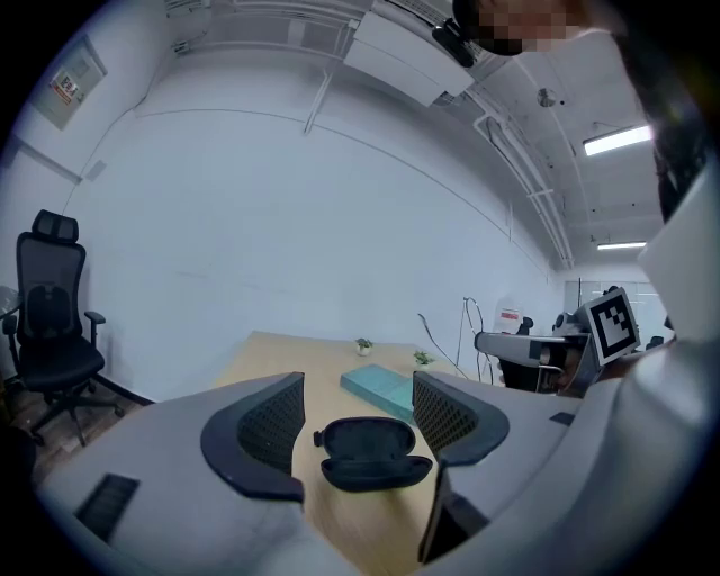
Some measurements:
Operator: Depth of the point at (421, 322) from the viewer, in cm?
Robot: 123.2 cm
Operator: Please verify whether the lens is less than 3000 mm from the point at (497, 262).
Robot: yes
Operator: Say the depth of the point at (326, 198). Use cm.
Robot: 95.5 cm
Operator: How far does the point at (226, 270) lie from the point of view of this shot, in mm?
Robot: 761 mm
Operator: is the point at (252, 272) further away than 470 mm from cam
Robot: yes
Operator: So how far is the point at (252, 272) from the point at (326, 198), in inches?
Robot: 24.1 in
